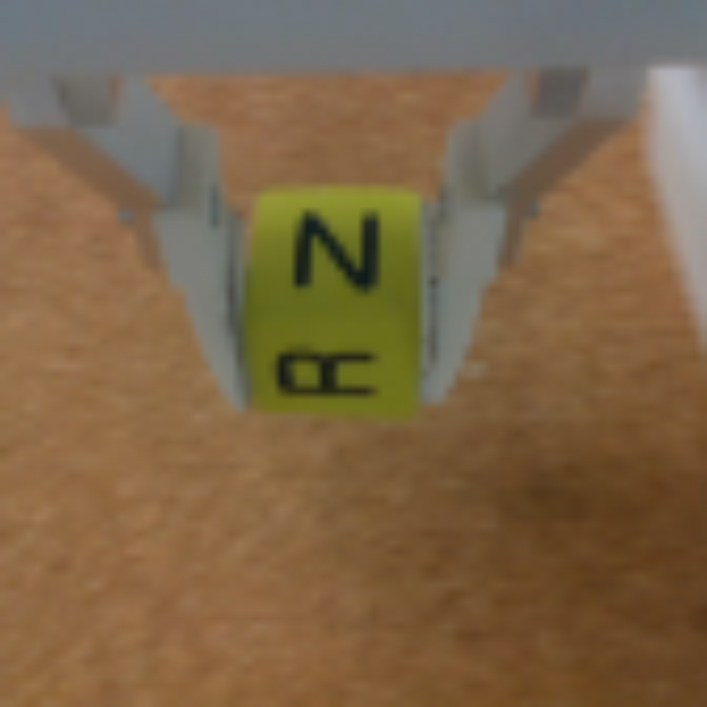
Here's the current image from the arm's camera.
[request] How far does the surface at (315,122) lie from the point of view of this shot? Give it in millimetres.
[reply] 383
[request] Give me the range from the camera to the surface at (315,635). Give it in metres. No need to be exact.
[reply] 0.29
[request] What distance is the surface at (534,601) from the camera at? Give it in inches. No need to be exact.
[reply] 11
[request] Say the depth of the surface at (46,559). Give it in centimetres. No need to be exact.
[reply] 31
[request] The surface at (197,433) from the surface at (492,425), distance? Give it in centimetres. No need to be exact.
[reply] 11
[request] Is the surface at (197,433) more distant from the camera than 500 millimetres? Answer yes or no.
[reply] No.
